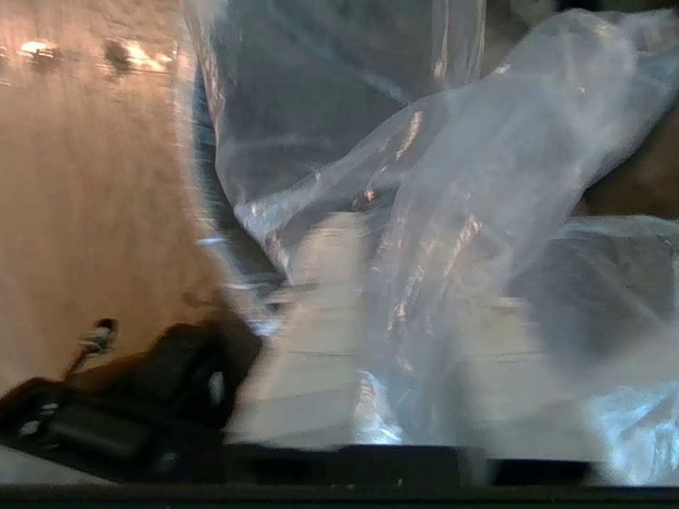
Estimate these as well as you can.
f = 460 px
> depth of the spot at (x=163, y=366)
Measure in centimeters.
55.3 cm
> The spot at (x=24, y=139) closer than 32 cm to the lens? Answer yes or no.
No
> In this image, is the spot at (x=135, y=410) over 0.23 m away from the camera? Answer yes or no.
Yes
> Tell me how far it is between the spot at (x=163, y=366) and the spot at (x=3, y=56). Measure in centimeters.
41.0 cm
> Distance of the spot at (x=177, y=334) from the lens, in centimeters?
59.6 cm
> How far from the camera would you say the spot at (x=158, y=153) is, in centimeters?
53.8 cm
